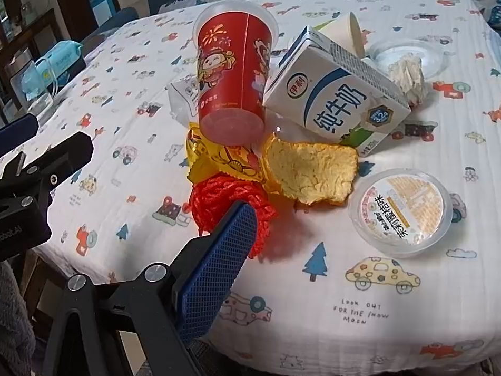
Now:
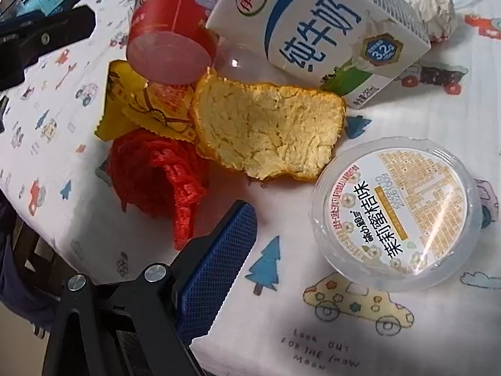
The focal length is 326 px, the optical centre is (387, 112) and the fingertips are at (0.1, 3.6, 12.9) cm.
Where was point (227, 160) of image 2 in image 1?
[287, 192]
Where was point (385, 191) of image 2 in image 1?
[393, 199]
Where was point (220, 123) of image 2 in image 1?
[278, 169]
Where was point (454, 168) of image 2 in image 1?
[433, 183]
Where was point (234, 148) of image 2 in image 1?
[288, 185]
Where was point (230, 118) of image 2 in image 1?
[283, 167]
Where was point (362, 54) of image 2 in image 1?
[367, 119]
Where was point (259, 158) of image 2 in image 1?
[304, 192]
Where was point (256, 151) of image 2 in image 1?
[301, 187]
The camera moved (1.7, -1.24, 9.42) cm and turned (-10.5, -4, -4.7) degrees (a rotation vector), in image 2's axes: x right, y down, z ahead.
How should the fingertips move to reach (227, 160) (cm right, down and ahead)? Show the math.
In image 1: (287, 192)
Lens distortion: too large to triangulate
Depth by eye: about 14.4 cm
Right of the camera: about -7.8 cm
Down from the camera: about 2.3 cm
From the fingertips = (right, down, depth) - fingertips = (-7.8, 2.3, 14.4) - (0.1, 3.6, 12.9) = (-7.9, -1.3, 1.5) cm
If I closed now, would that point be between the fingertips? no
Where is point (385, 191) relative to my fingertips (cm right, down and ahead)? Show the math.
In image 1: (393, 199)
Lens distortion: small
Without the rotation = (393, 199) rotated by (10.5, 4, 4.7) degrees = (411, 139)
Disparity in y = 139 - 191 = -52 px
Pixels from centre = 139 - 112 = 27 px
Depth = (focal length * move down - pixels from centre * move ahead) / disparity = (326 * (-1.24) - 27 * 9.42) / (-52) = (-404.24 - 254.34) / (-52) = -658.58 / (-52) = 12.7 cm
Right of the camera = (x - centre x) * depth / focal length = (385 - 387) * 12.7 / 326 = -0.1 cm
Down from the camera = (y - centre y) * depth / focal length = (191 - 112) * 12.7 / 326 = 3.1 cm
From the fingertips = (right, down, depth) - fingertips = (-0.1, 3.1, 12.7) - (0.1, 3.6, 12.9) = (-0.2, -0.5, -0.2) cm
If I closed now, would that point be between the fingertips? yes
